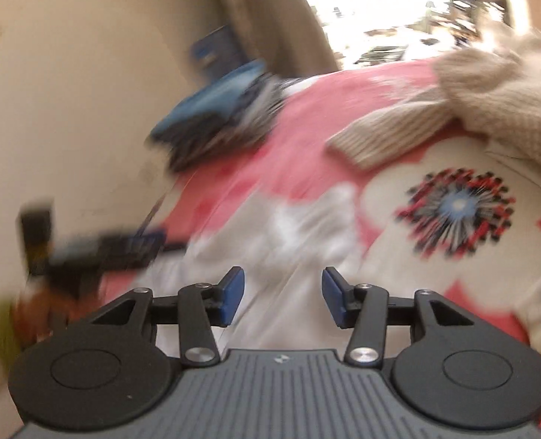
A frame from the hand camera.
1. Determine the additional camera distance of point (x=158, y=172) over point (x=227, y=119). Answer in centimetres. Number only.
79.7
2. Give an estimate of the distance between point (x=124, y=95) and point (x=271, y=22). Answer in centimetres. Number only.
88.0
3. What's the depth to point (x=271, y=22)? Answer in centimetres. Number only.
126.9
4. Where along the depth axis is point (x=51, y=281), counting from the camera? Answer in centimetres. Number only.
21.3
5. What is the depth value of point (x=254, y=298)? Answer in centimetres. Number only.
26.6
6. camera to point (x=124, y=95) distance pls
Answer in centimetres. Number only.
107.5
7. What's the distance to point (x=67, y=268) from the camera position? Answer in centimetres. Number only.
21.2
